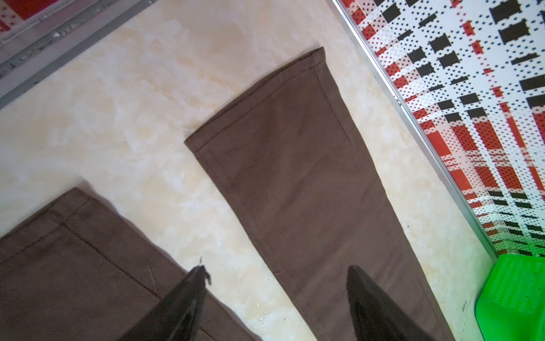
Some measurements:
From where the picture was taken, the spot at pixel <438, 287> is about 0.38 m away.
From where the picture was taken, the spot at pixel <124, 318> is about 0.18 m away.
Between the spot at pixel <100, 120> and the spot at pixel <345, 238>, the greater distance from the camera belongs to the spot at pixel <345, 238>.
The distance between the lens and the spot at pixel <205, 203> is 0.21 m.
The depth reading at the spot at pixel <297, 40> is 0.26 m.
